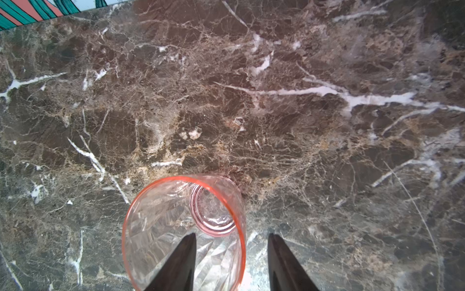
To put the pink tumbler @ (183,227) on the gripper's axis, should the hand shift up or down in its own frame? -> Down
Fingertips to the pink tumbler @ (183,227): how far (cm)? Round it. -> Approximately 12cm
